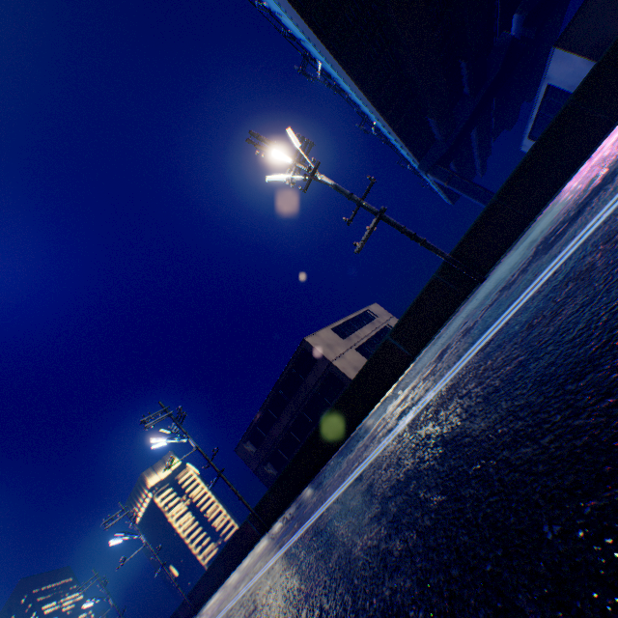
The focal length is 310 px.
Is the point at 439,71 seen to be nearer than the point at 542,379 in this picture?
No

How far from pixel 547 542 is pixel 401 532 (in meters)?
1.01

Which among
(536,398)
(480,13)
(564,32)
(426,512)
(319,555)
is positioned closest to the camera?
(536,398)

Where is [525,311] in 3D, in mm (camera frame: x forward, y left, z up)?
(2619, -1837, -20)

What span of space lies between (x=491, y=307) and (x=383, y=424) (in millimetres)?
2770

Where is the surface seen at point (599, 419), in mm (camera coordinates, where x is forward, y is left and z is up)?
(948, -890, -339)

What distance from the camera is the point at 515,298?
339 centimetres

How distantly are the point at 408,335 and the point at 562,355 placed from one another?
1018 cm

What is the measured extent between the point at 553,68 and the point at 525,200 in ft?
49.2

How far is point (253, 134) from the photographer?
11055 mm

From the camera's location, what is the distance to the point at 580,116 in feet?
26.6

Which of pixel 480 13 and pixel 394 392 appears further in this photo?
pixel 480 13

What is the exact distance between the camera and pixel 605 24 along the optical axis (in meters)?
14.7

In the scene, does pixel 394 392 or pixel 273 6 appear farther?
pixel 273 6

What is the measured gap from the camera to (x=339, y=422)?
1345cm

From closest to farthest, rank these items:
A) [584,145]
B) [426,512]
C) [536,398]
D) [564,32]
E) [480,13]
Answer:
[536,398] < [426,512] < [584,145] < [564,32] < [480,13]

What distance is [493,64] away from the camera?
3606 cm

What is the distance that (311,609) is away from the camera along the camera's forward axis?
6.47 ft

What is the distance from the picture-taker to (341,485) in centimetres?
482

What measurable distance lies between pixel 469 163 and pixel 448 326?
71865 millimetres

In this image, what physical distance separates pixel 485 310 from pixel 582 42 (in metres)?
19.9

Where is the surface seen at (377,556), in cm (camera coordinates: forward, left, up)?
(167, -37, -134)

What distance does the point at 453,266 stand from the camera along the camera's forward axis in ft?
32.5
